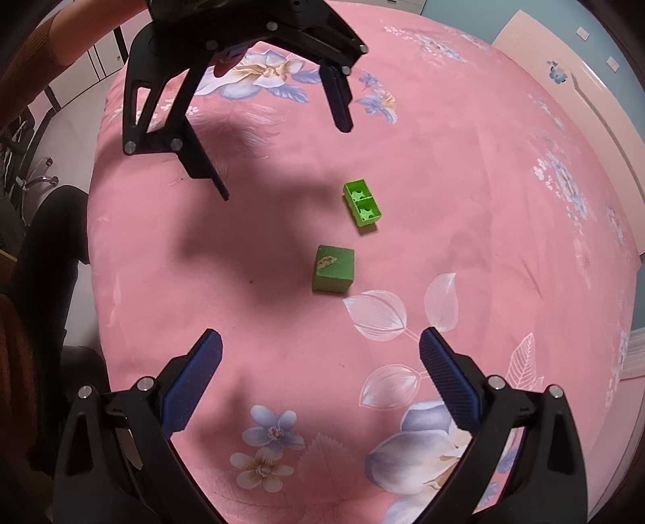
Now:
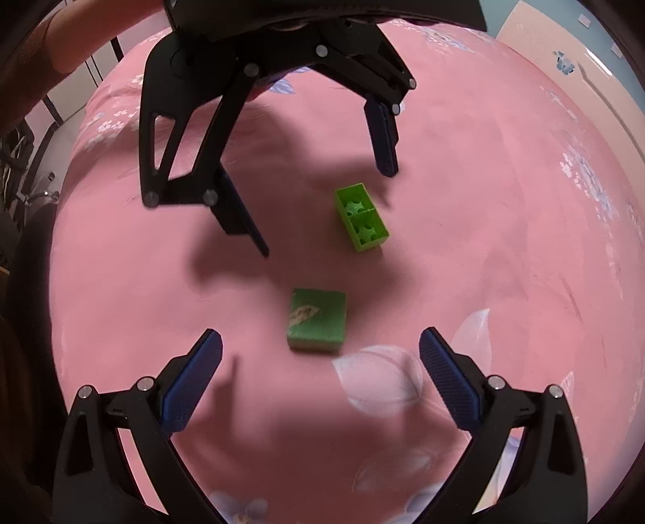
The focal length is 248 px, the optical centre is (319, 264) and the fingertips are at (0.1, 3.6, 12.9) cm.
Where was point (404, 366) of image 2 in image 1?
[393, 305]
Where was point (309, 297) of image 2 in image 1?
[330, 251]
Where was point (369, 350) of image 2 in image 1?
[368, 293]
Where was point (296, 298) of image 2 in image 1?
[321, 252]
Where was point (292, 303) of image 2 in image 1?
[319, 255]
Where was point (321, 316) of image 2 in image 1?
[338, 263]
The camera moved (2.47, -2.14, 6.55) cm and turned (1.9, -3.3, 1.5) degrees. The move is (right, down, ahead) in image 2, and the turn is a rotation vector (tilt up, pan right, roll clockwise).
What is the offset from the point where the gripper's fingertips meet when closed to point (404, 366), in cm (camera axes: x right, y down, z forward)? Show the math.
In image 1: (393, 305)
Lens distortion: too large to triangulate
Depth ≈ 13.6 cm
Right of the camera ≈ 5.1 cm
Down from the camera ≈ 6.2 cm
Offset = (right, down, depth) − fingertips = (5.1, 6.2, 13.6) − (0.1, 3.6, 12.9) = (5.0, 2.6, 0.7) cm
Between the fingers? no
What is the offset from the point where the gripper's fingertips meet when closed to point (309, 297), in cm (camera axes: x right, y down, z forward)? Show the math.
In image 1: (330, 251)
Lens distortion: small
With the camera's turn undone = (330, 251) rotated by (-1.9, 3.3, -1.5) degrees = (344, 259)
Disparity in y = 259 − 297 = -38 px
Pixels from centre = 259 − 264 = -5 px
Depth = (focal length × move down − pixels from centre × move ahead) ÷ disparity = (248 × (-2.14) − (-5) × 6.55) ÷ (-38) = (-530.72 − (-32.75)) ÷ (-38) = -497.97 ÷ (-38) = 13.1 cm
Right of the camera = (x − centre x) × depth ÷ focal length = (309 − 319) × 13.1 ÷ 248 = -0.5 cm
Down from the camera = (y − centre y) × depth ÷ focal length = (297 − 264) × 13.1 ÷ 248 = 1.7 cm
Offset = (right, down, depth) − fingertips = (-0.5, 1.7, 13.1) − (0.1, 3.6, 12.9) = (-0.6, -1.9, 0.2) cm
Between the fingers? maybe
